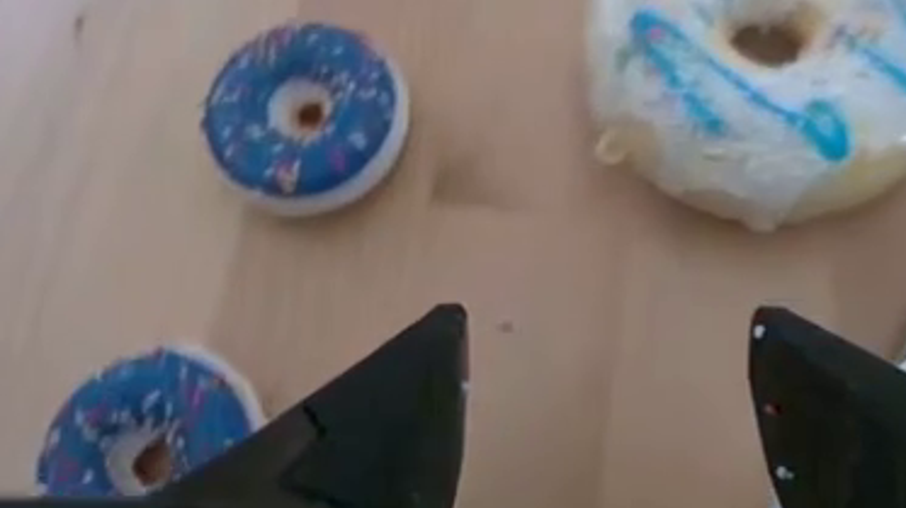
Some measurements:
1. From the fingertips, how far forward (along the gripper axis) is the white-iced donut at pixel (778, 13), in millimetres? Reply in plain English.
Along where the gripper points, the separation between its tips and the white-iced donut at pixel (778, 13) is 80 millimetres.
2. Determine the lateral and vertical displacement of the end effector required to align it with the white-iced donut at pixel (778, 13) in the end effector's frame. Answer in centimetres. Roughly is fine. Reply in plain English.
To center the white-iced donut at pixel (778, 13) on the tool axis, the gripper moves 4 centimetres right and 4 centimetres up.
